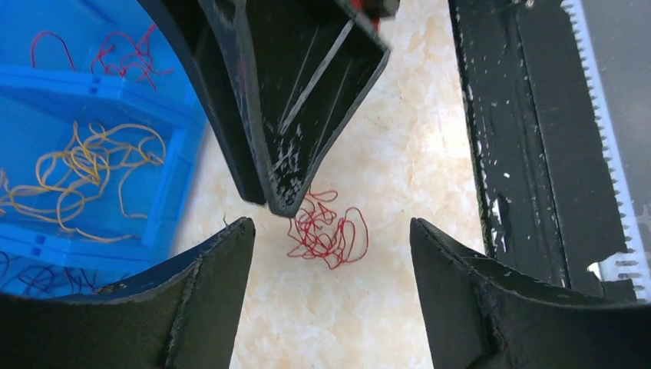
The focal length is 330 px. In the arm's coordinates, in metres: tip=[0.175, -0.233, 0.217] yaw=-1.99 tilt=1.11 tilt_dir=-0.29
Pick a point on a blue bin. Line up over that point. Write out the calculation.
Blue bin: at (53, 96)
Where the gripper would land: (378, 246)
Offset right in the image ≈ -0.315 m
Offset up in the image ≈ 0.147 m
Image right, in the arm's axes = (cos(yaw), sin(yaw)) = (cos(-1.99), sin(-1.99)) = (-0.407, -0.913)
Image up, in the arm's axes = (-sin(yaw), cos(yaw)) = (0.913, -0.407)
Move = offset right * image right + offset up * image up = -0.315 * (-0.407, -0.913) + 0.147 * (0.913, -0.407) = (0.262, 0.228) m
New position = tip + move = (0.175, -0.233) + (0.262, 0.228) = (0.437, -0.005) m
Length of the move = sqrt(0.262^2 + 0.228^2) = 0.347 m
Lined up already (within 0.02 m)? 0.347 >= 0.02, so no
